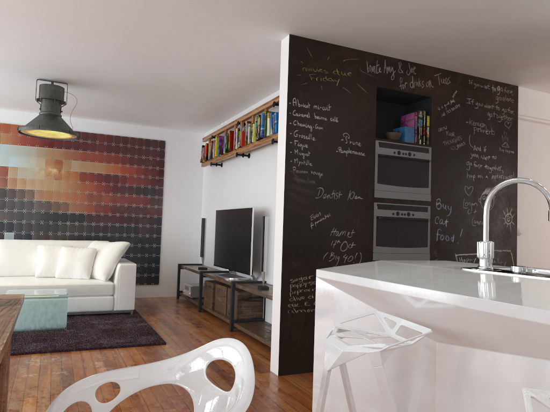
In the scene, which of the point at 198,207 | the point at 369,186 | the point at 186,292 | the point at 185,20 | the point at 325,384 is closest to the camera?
the point at 325,384

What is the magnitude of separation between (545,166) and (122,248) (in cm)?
472

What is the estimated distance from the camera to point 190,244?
7239 millimetres

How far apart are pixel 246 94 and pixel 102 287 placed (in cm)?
268

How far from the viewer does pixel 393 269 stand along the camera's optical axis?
212 cm

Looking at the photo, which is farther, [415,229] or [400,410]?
[415,229]

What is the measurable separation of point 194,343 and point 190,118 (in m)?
3.24

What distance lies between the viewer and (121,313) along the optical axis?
5515mm

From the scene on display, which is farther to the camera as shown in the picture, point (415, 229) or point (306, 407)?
point (415, 229)

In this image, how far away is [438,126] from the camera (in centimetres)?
413

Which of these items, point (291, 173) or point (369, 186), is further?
point (369, 186)

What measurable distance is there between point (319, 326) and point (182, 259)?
527 centimetres

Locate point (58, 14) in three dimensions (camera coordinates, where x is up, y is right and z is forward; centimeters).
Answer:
(134, -152, 334)

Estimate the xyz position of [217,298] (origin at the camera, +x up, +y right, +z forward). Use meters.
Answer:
(-1.06, -0.66, 5.46)

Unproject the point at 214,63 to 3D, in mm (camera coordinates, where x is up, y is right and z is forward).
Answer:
(1268, -540, 4219)

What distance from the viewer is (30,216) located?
633 centimetres

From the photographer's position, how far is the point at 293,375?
3435 millimetres

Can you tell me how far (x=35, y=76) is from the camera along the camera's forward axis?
189 inches

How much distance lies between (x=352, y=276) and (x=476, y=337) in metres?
0.59

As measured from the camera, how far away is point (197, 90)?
5076 millimetres

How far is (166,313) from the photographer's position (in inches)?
226

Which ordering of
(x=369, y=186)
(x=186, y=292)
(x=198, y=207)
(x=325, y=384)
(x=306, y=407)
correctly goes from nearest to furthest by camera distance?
(x=325, y=384) → (x=306, y=407) → (x=369, y=186) → (x=186, y=292) → (x=198, y=207)

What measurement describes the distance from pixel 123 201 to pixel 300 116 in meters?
4.09
